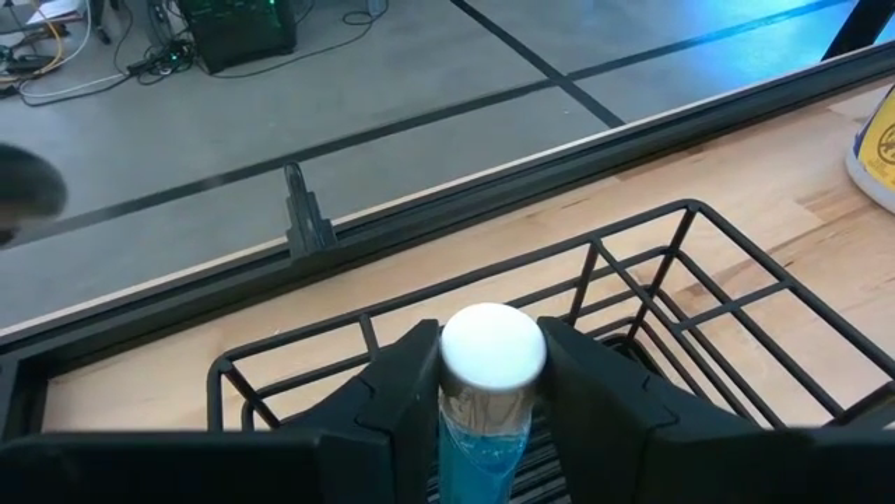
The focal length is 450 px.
Right now, the white cap is 14 millimeters from the gripper tips.
